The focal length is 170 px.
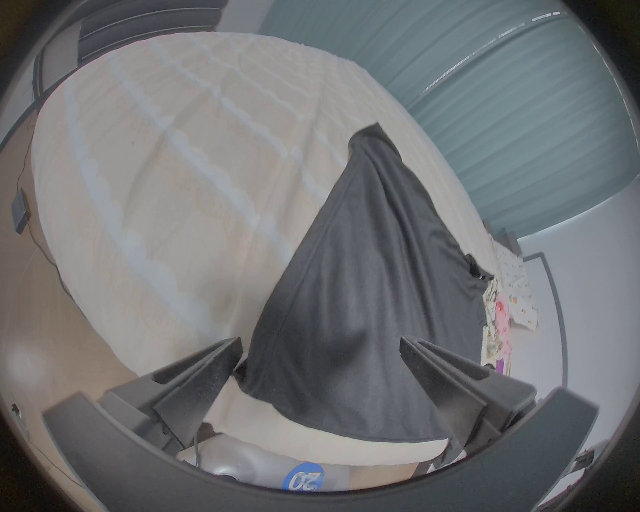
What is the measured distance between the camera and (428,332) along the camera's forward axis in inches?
7.32

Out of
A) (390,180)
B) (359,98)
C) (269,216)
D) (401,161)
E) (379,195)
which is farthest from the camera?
(359,98)

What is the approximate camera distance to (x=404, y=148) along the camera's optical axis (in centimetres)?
38.3

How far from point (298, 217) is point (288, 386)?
0.417 feet

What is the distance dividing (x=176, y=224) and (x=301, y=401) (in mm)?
145

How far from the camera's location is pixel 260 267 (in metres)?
0.114

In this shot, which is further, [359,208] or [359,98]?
[359,98]

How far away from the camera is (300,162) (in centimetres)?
15.9

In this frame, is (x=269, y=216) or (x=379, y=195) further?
(x=379, y=195)

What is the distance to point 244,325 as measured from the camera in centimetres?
9.8

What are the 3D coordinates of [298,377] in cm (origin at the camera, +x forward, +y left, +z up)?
(10.0, 1.4, -8.1)

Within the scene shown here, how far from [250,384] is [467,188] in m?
1.889

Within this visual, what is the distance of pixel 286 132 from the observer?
0.544ft

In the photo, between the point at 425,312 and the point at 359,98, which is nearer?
the point at 425,312

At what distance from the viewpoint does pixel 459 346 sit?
0.234m

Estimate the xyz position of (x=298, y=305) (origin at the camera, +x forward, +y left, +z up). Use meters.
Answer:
(0.116, 0.015, -0.034)

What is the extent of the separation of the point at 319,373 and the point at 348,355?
0.091ft

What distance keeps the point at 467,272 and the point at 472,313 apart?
0.103 meters

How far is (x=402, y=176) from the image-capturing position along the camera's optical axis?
25.2 cm

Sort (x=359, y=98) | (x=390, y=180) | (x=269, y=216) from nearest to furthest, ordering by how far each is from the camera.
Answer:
(x=269, y=216) < (x=390, y=180) < (x=359, y=98)

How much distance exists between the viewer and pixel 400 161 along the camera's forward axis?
0.265m

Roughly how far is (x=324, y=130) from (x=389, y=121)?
370 millimetres

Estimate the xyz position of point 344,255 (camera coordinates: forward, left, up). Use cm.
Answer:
(14.7, -2.1, 0.0)
